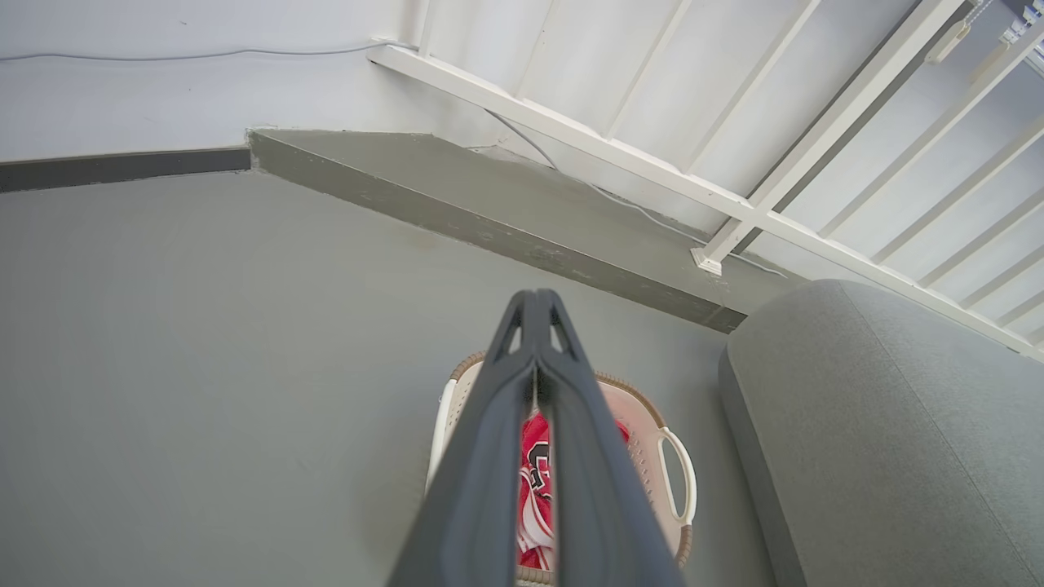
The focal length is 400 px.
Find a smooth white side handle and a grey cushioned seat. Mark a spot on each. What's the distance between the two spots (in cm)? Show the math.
Smooth white side handle: pixel (669, 437), depth ≈ 48.6 cm
Grey cushioned seat: pixel (886, 404), depth ≈ 45.6 cm
Difference across the image ≈ 25.9 cm
Depth difference = 48.6 - 45.6 = 3.0 cm
Distance = sqrt(difference across the image^2 + depth difference^2) = sqrt(25.9^2 + 3.0^2) = 26.1 cm
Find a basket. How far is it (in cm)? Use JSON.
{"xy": [632, 410], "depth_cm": 52.6}
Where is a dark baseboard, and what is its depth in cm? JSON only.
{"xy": [168, 164], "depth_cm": 62.1}
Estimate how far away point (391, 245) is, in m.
0.723
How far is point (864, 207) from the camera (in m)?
0.847
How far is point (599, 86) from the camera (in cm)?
95.7
